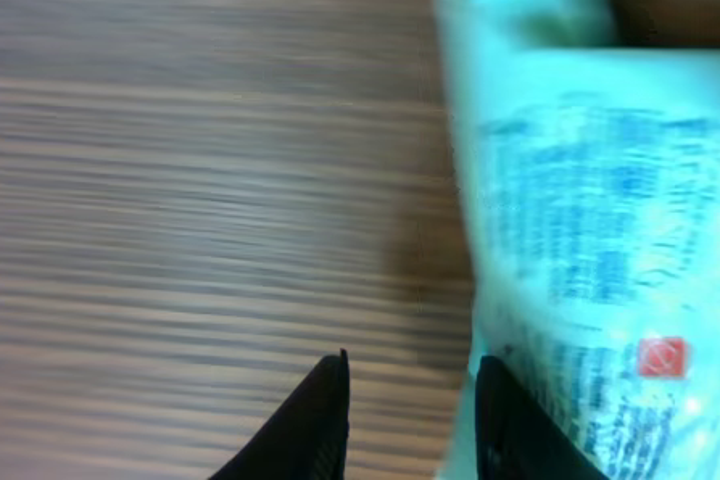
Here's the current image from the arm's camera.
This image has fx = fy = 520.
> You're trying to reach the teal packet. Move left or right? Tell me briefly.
Confirmed: right.
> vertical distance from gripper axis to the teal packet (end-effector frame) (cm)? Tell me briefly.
Should be 4.1 cm up.
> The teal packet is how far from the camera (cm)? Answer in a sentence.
The depth is 7.4 cm.
